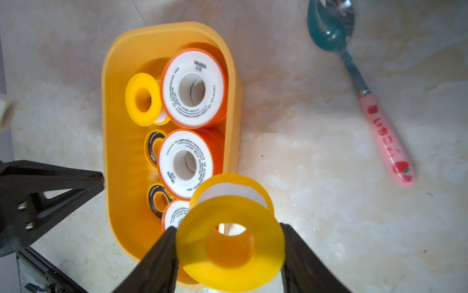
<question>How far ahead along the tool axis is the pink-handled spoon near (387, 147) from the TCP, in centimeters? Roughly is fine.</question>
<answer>~7 centimeters.</answer>
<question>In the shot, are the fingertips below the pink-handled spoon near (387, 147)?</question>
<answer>Yes.</answer>
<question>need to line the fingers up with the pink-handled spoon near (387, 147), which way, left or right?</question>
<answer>Right.</answer>
